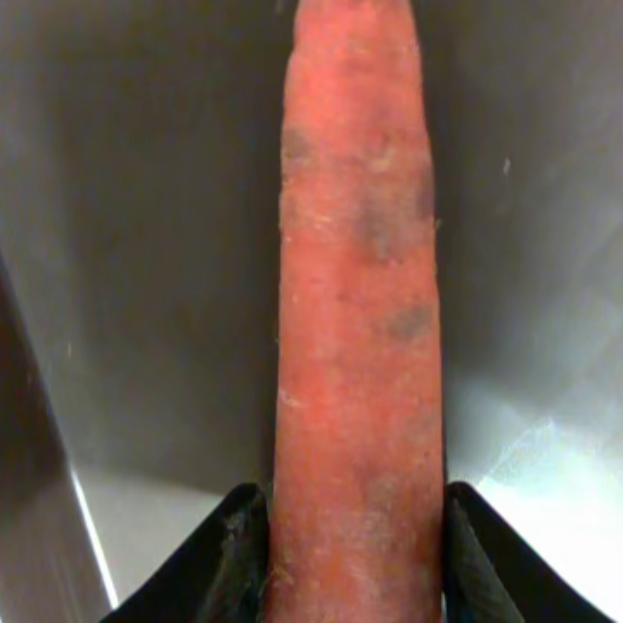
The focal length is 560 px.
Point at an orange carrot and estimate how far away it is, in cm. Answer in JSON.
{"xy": [357, 502], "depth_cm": 7.8}
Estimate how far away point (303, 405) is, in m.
0.080
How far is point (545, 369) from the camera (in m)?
0.096
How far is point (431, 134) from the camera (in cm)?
8.6
